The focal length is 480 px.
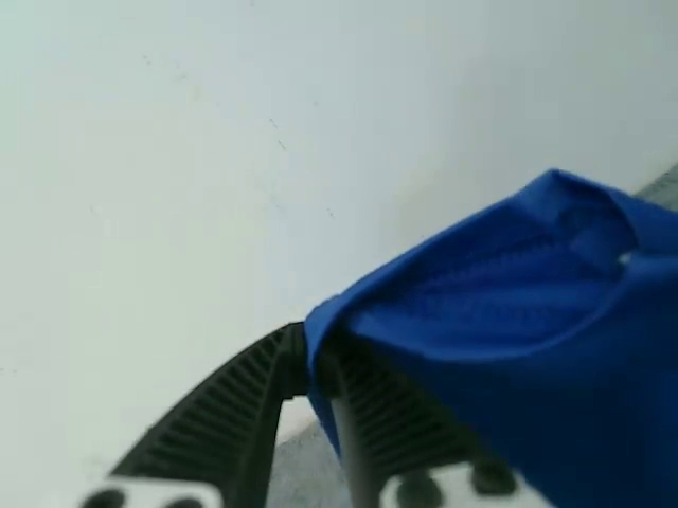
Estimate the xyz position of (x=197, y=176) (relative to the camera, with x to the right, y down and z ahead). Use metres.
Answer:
(-0.098, -0.056, 0.338)

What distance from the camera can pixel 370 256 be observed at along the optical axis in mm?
341

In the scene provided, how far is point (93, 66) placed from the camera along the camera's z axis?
33.3 centimetres

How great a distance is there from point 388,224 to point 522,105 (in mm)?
125

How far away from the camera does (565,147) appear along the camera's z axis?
0.339m

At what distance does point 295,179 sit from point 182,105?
3.68 inches

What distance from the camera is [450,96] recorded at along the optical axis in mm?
335

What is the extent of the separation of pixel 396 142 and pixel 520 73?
0.097 meters

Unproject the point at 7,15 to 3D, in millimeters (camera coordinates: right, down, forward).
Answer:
(-229, -167, 330)

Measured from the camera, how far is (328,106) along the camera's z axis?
33.6cm

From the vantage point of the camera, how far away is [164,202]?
13.35 inches

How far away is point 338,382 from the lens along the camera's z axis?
0.109 meters

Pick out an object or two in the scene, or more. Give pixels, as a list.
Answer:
- blue shirt (510, 318)

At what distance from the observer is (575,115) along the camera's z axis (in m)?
0.337

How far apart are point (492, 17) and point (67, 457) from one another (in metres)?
0.439
